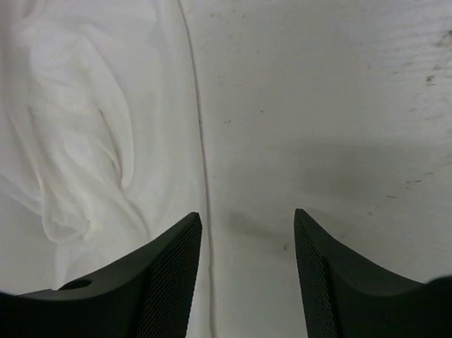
Work out how far left or right the white garment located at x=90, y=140 is from the claw. [centimeters]
Answer: left by 10.8
How far to go forward till I'm level with the white garment (centimeters)? Number only.
Answer: 8.4
